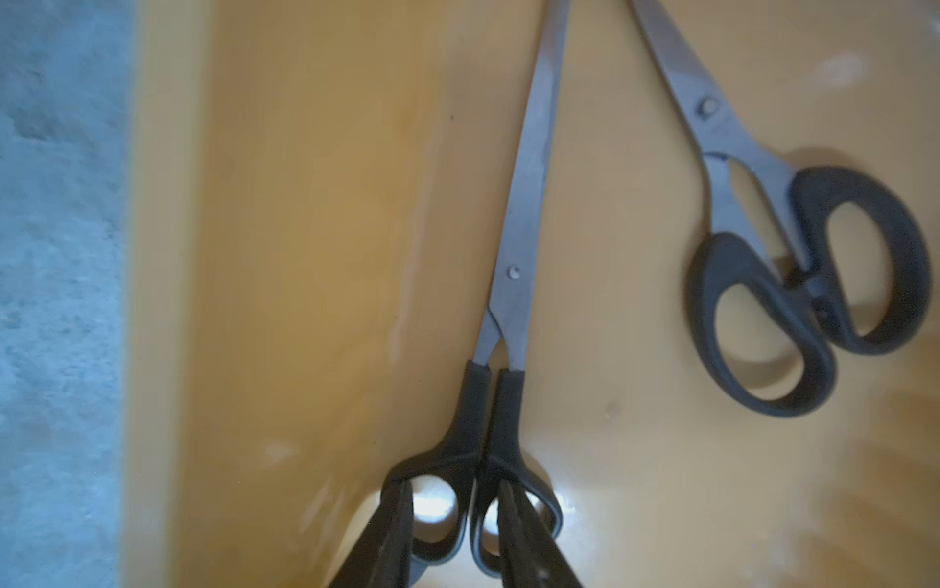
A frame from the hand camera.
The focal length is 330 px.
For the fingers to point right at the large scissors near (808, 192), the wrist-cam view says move up.
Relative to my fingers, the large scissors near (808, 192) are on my right.
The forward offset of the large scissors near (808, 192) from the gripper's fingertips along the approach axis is 2 cm.
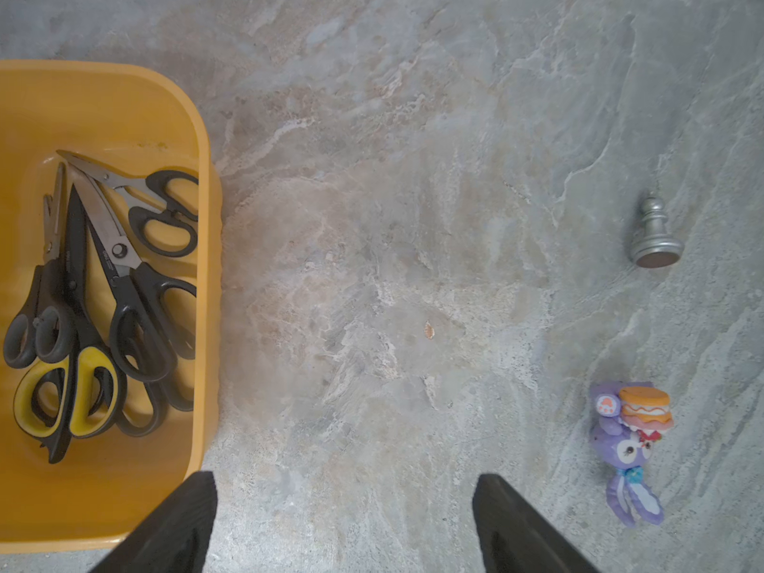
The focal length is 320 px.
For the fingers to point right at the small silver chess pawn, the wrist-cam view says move up.
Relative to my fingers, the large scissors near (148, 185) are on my left.
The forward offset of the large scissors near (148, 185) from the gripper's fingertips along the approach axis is 19 cm.
